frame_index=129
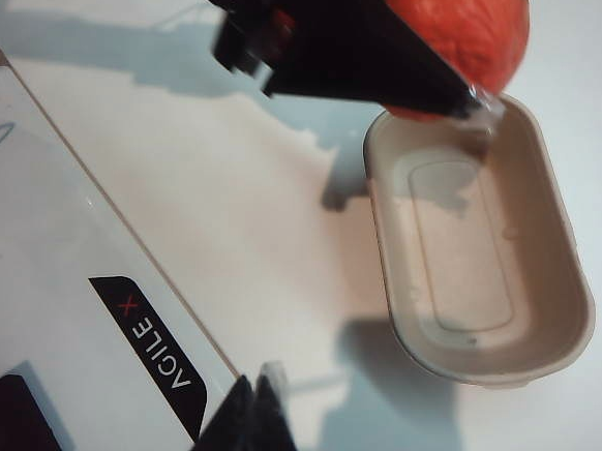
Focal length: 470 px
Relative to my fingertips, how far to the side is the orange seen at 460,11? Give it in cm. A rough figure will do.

right: 7 centimetres

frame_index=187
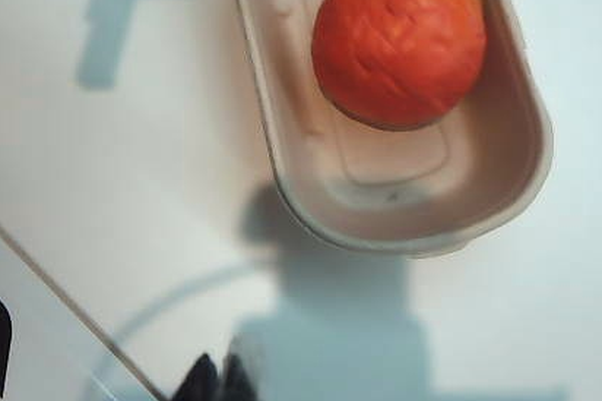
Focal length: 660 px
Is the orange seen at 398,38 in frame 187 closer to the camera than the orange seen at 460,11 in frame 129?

no

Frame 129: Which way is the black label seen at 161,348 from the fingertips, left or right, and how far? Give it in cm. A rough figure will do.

left: 10 centimetres

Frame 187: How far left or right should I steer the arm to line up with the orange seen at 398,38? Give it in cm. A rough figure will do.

right: 5 centimetres

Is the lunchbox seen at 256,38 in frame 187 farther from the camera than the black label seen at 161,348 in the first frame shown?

no

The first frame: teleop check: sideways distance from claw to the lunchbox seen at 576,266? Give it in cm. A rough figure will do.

right: 16 centimetres

